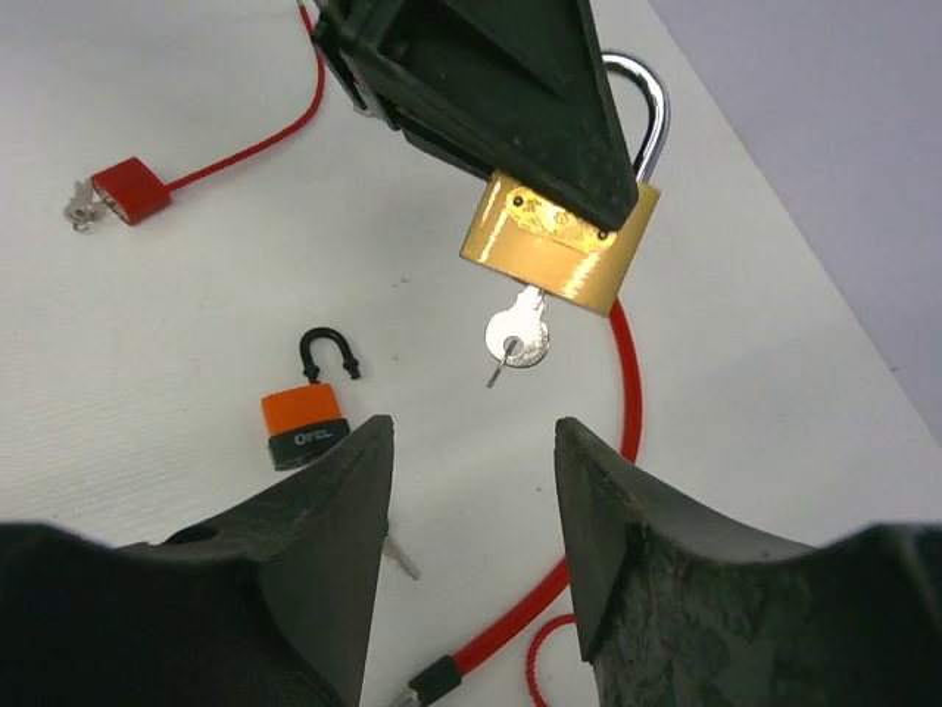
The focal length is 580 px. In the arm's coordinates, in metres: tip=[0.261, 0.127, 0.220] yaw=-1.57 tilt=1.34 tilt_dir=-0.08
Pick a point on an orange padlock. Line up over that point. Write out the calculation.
Orange padlock: pixel (305, 423)
Going straight down, the gripper lands at: (352, 543)
Error right in the image ≈ -0.036 m
Error up in the image ≈ 0.060 m
Image right, in the arm's axes = (cos(yaw), sin(yaw)) = (cos(-1.57), sin(-1.57)) = (0.001, -1.000)
Image up, in the arm's axes = (-sin(yaw), cos(yaw)) = (1.000, 0.001)
Move = error right × image right + error up × image up = -0.036 × (0.001, -1.000) + 0.060 × (1.000, 0.001) = (0.060, 0.036) m
Target = tip + move = (0.261, 0.127) + (0.060, 0.036) = (0.321, 0.163) m
Length of the move = √(0.060² + 0.036²) = 0.070 m
Lined up to begin with (within 0.02 m)? 0.070 ≥ 0.02, so no
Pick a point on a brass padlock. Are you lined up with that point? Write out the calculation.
Brass padlock: pixel (524, 236)
Going straight down, the gripper lands at: (352, 543)
Error right in the image ≈ 0.008 m
Error up in the image ≈ 0.052 m
Image right, in the arm's axes = (cos(yaw), sin(yaw)) = (cos(-1.57), sin(-1.57)) = (0.001, -1.000)
Image up, in the arm's axes = (-sin(yaw), cos(yaw)) = (1.000, 0.001)
Move = error right × image right + error up × image up = 0.008 × (0.001, -1.000) + 0.052 × (1.000, 0.001) = (0.052, -0.008) m
Target = tip + move = (0.261, 0.127) + (0.052, -0.008) = (0.313, 0.119) m
Length of the move = √(0.052² + (-0.008)²) = 0.053 m
Lined up (within 0.02 m)? 0.053 ≥ 0.02, so no
